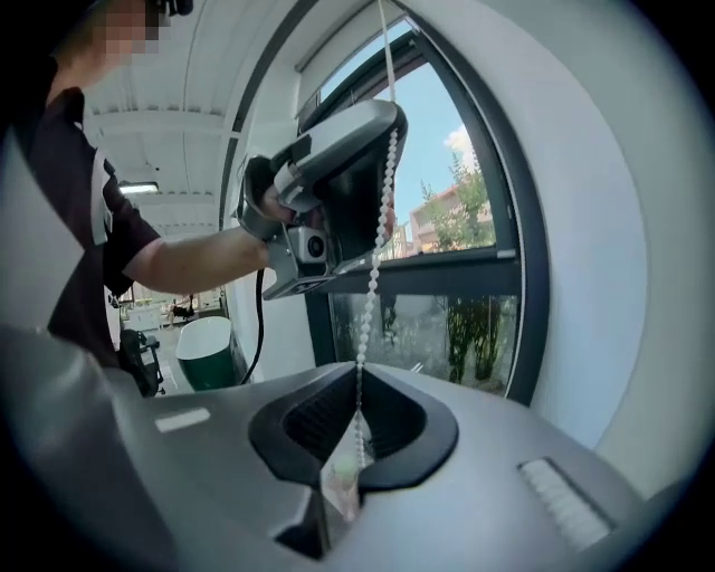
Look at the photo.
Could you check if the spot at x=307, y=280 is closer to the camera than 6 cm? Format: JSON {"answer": false}
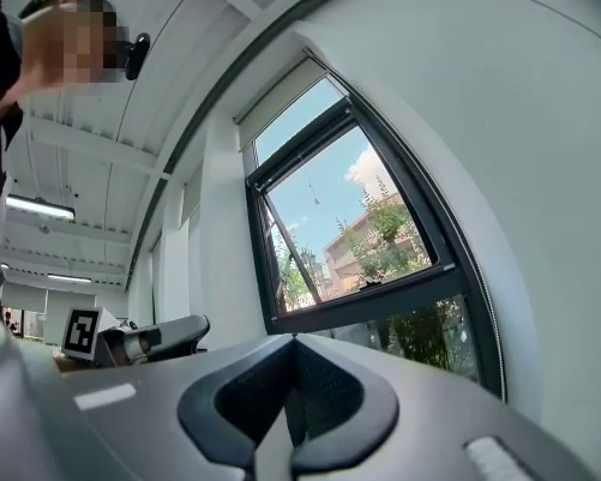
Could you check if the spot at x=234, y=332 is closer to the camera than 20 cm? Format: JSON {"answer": false}
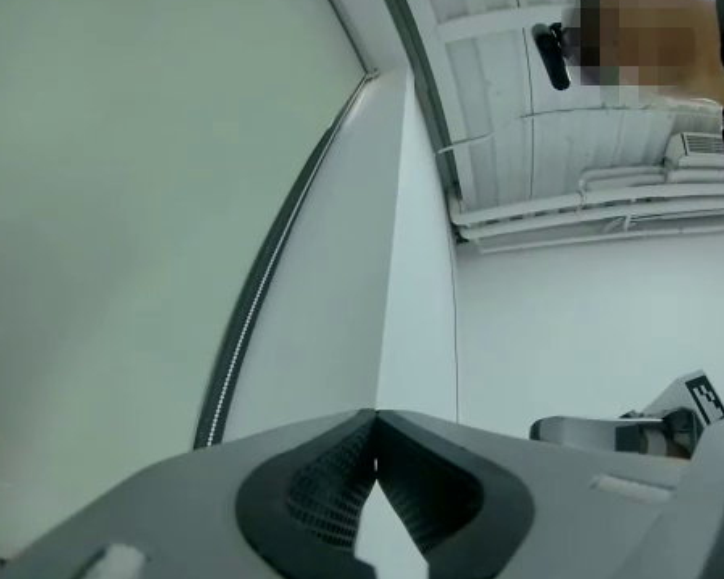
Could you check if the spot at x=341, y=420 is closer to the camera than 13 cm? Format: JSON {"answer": true}
